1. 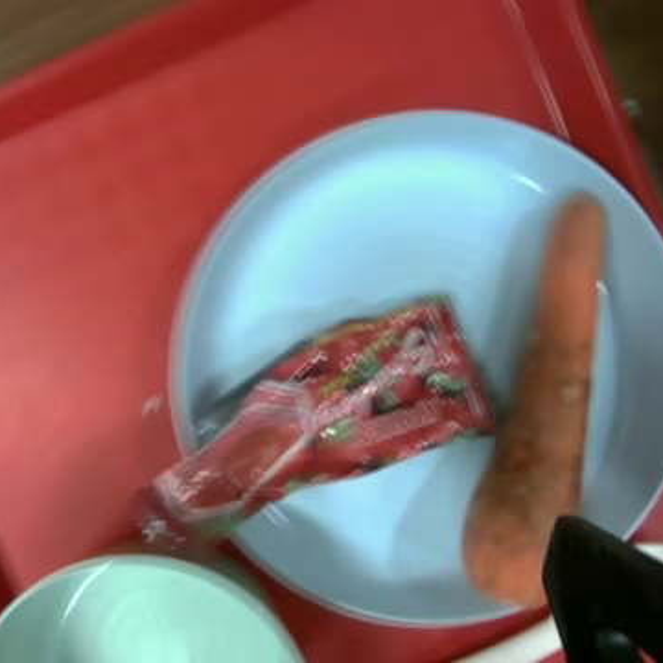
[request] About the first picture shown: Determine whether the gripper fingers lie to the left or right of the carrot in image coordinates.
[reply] left
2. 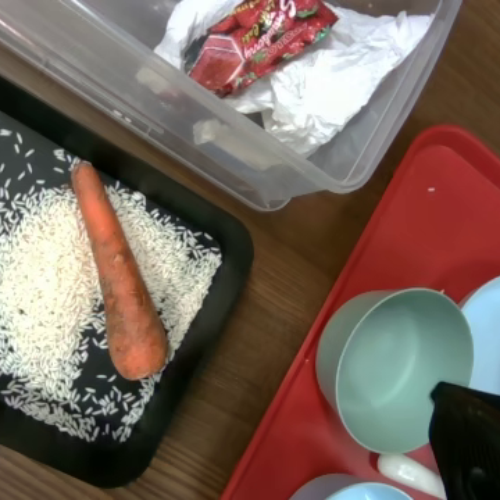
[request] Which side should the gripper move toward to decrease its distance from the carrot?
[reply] left
